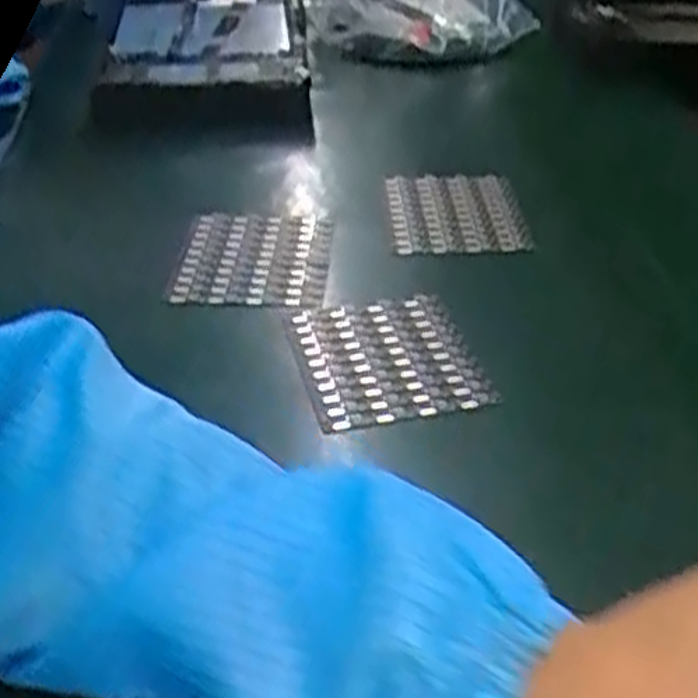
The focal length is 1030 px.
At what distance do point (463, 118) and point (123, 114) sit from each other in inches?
10.82

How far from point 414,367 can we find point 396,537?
0.21 meters

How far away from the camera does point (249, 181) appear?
0.78 metres

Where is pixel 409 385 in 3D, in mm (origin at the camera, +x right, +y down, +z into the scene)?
(29, 17, 485)

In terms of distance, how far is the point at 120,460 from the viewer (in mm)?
323

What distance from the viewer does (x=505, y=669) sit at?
0.865ft

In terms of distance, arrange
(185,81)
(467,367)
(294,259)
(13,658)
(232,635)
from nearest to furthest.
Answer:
(232,635) < (13,658) < (467,367) < (294,259) < (185,81)

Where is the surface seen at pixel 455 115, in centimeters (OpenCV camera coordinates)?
(8.9, -19.5, 86.8)

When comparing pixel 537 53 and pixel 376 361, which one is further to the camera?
pixel 537 53

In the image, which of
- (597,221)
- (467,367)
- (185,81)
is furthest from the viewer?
(597,221)

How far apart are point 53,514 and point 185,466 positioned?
0.04 metres

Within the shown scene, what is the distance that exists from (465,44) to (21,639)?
694mm

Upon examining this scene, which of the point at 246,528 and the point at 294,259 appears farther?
the point at 294,259

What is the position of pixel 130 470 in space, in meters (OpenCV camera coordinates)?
(-0.068, 0.038, 0.321)

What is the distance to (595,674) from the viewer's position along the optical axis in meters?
0.25

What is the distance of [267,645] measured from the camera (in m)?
0.28

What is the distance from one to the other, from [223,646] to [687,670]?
0.12 meters

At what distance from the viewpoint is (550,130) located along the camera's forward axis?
98.1cm

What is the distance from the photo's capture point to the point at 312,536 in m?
0.30

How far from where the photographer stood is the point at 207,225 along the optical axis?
60.6cm

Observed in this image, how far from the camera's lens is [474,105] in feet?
2.95

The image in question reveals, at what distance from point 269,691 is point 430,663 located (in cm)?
4.5

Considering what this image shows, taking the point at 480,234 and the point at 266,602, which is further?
the point at 480,234
